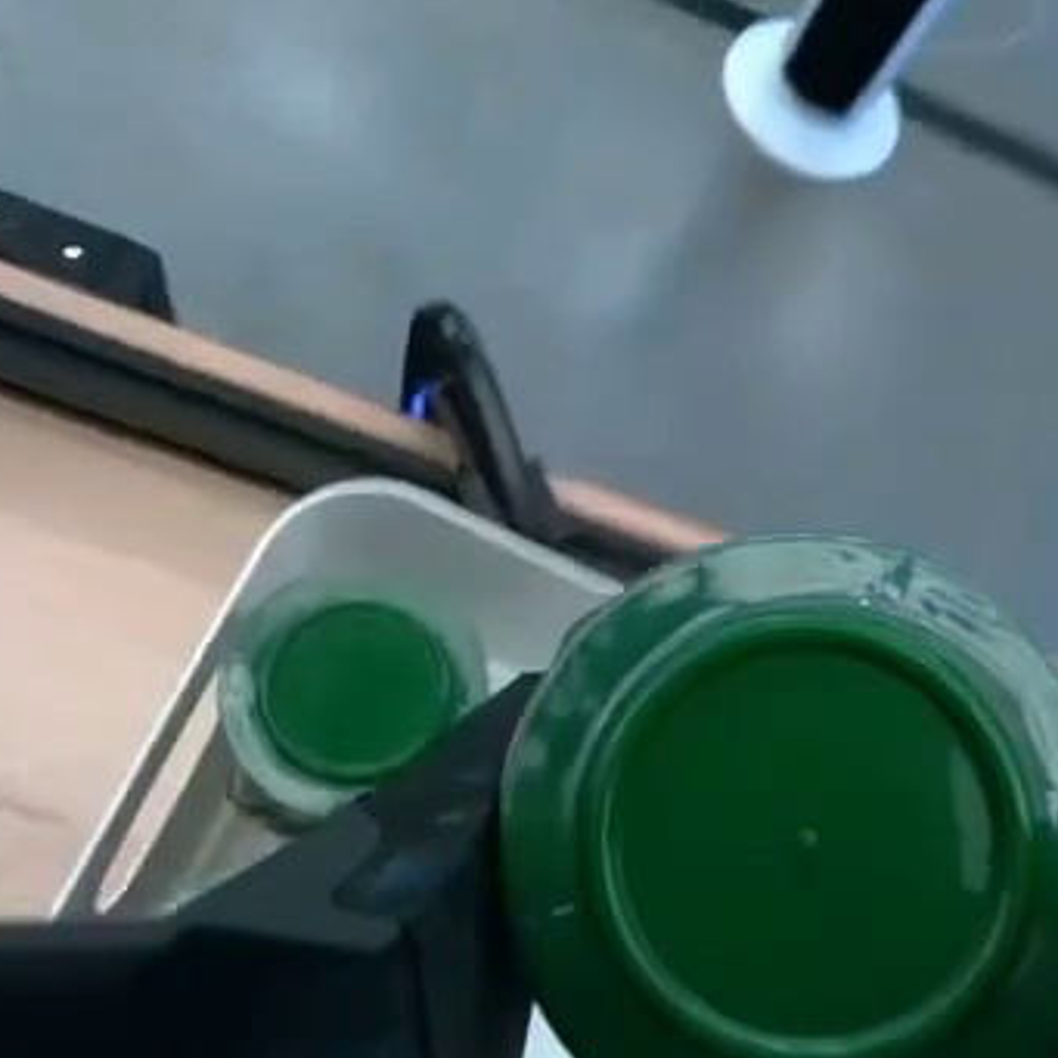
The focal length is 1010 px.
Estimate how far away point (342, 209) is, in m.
1.272
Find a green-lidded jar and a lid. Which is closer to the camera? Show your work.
Green-lidded jar: pixel (808, 805), depth ≈ 7.0 cm
Lid: pixel (358, 681), depth ≈ 17.5 cm
Comparison: 7.0 < 17.5
Closer: green-lidded jar
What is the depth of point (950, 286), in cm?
154.4
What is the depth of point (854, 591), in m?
0.074
